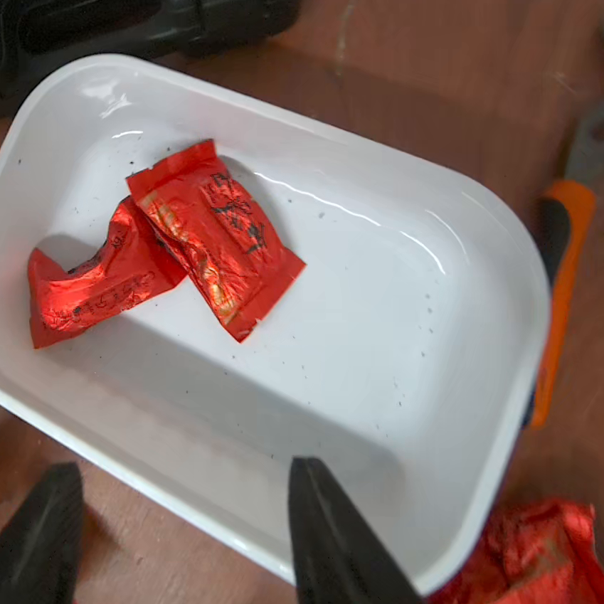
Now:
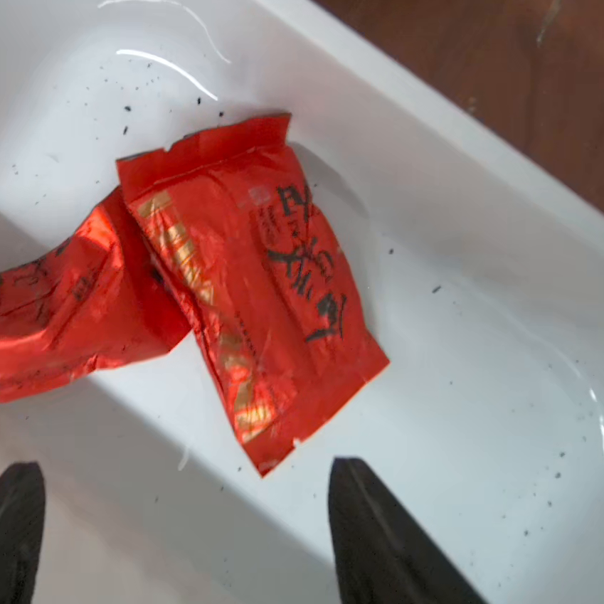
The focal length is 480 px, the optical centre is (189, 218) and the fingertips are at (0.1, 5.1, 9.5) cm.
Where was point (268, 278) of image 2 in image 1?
[215, 221]
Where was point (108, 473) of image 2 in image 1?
[153, 377]
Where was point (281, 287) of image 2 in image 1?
[224, 225]
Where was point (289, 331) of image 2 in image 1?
[235, 248]
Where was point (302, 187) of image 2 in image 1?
[225, 172]
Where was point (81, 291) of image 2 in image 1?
[117, 244]
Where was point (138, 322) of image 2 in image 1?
[152, 264]
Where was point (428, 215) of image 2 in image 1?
[296, 170]
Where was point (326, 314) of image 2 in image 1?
[253, 235]
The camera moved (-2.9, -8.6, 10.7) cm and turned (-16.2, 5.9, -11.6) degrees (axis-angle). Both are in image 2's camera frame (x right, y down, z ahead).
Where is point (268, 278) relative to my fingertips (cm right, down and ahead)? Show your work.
Match in image 1: (215, 221)
Lens distortion: small
Without the rotation = (215, 221) rotated by (16.2, -5.9, 11.6) degrees = (179, 83)
Parallax in y = 83 - 278 = -195 px
Pixels from centre = 83 - 218 = -135 px
Depth = (focal length * move down - pixels from centre * move ahead) / parallax = (480 * (-8.6) - (-135) * 10.7) / (-195) = (-4128 - (-1444.5)) / (-195) = -2683.5 / (-195) = 13.8 cm
Right of the camera = (x - centre x) * depth / focal length = (268 - 189) * 13.8 / 480 = 2.3 cm
Down from the camera = (y - centre y) * depth / focal length = (278 - 218) * 13.8 / 480 = 1.7 cm
Offset = (right, down, depth) - fingertips = (2.3, 1.7, 13.8) - (0.1, 5.1, 9.5) = (2.2, -3.4, 4.3) cm
Between the fingers? no
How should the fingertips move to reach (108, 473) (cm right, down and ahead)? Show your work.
Match in image 1: (153, 377)
Lens distortion: small
Without the rotation = (153, 377) rotated by (16.2, -5.9, 11.6) degrees = (89, 223)
Parallax in y = 223 - 473 = -250 px
Pixels from centre = 223 - 218 = 5 px
Depth = (focal length * move down - pixels from centre * move ahead) / parallax = (480 * (-8.6) - 5 * 10.7) / (-250) = (-4128 - 53.5) / (-250) = -4181.5 / (-250) = 16.7 cm
Right of the camera: about -2.8 cm
Down from the camera: about 8.3 cm
Offset = (right, down, depth) - fingertips = (-2.8, 8.3, 16.7) - (0.1, 5.1, 9.5) = (-2.9, 3.2, 7.2) cm
Between the fingers? no
